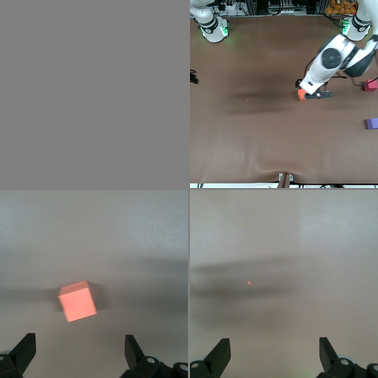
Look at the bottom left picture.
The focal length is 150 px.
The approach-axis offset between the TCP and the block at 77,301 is 13.6 centimeters.
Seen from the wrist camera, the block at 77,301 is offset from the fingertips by 1.4 centimeters to the left.
